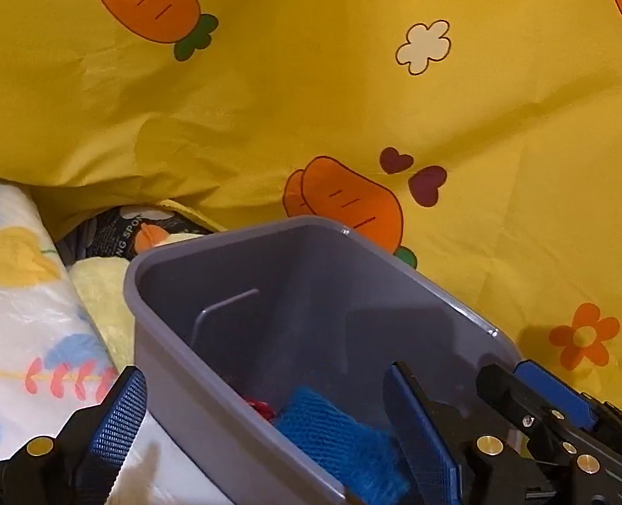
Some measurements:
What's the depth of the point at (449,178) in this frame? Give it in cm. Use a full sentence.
In this image, the depth of the point at (449,178) is roughly 39.5 centimetres.
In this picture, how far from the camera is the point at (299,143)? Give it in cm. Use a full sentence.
The camera sees the point at (299,143) at a depth of 45.3 centimetres.
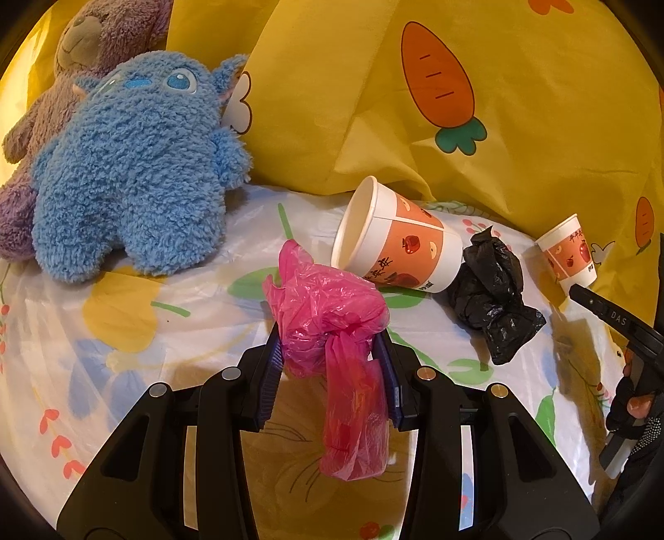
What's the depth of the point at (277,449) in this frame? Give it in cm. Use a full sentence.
In this image, the depth of the point at (277,449) is roughly 9.8 centimetres.
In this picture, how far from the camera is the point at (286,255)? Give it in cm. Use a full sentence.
The camera sees the point at (286,255) at a depth of 13.3 centimetres.
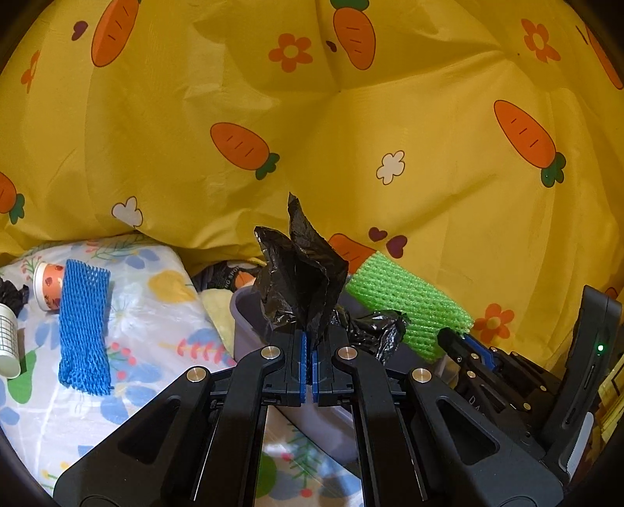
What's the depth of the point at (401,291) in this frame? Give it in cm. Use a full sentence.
In this image, the depth of the point at (401,291) is roughly 20.3 centimetres.
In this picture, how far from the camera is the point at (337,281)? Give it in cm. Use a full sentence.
The camera sees the point at (337,281) at a depth of 9.2 centimetres.
